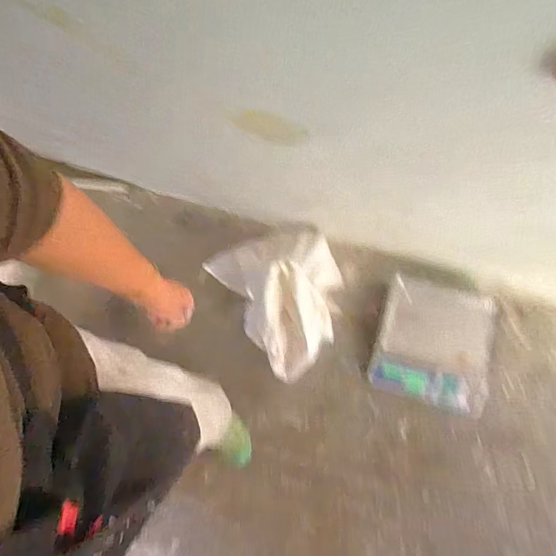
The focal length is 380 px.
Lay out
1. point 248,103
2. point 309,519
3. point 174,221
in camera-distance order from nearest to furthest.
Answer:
point 248,103 < point 309,519 < point 174,221

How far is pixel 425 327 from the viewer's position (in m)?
1.166

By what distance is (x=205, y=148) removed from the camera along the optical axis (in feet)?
3.613

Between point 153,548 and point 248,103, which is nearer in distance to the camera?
point 248,103

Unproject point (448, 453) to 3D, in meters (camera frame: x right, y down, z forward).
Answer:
(0.475, 0.490, 1.071)

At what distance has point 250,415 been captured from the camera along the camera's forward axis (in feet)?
3.727

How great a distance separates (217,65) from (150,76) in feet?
0.664

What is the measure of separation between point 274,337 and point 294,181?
455mm

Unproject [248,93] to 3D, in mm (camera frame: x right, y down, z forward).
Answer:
(-61, -386, 805)

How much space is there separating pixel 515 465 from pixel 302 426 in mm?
590

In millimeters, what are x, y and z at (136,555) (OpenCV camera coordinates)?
(-402, 786, 1092)

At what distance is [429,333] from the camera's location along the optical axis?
1.159 m

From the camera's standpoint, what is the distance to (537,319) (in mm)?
1137

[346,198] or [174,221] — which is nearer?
[346,198]

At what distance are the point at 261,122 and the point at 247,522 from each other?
1.090m

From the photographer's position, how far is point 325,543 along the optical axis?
1.042m

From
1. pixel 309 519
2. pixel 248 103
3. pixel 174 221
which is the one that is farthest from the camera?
pixel 174 221

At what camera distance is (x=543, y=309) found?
3.731ft

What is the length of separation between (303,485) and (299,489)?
0.019m

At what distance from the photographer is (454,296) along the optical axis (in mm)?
1162

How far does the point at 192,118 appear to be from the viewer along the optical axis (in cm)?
98.1

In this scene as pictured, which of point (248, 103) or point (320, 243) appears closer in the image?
point (248, 103)

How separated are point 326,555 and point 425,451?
385mm
